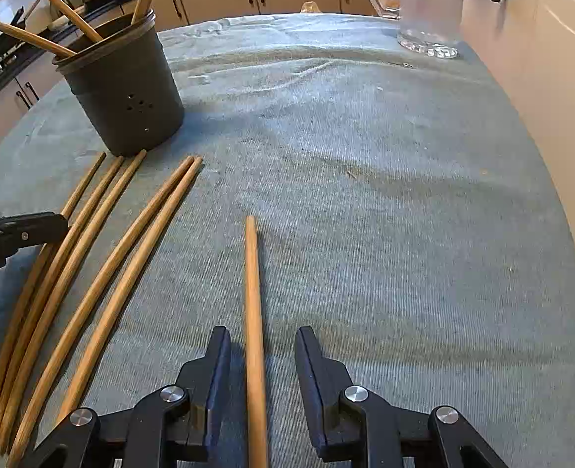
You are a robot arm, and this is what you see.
[request] Estimate, in the real 3D scene, the distance from the surface at (479, 288) to the surface at (145, 215).
[reply] The distance is about 7.5 in.
[request] In this picture, how far from the camera is the surface at (145, 215)?
[reply] About 6.6 in from the camera.
[request] Distance of the surface at (296, 225) relative to the surface at (104, 256)?
[reply] It's about 4.6 in.
[request] quick check: the surface at (104, 256) or the surface at (436, 101) closer to cam?
[reply] The closer one is the surface at (104, 256).
[request] Which would the camera see as farther away: the surface at (466, 78) or the surface at (479, 288)?
[reply] The surface at (466, 78), it's more distant.
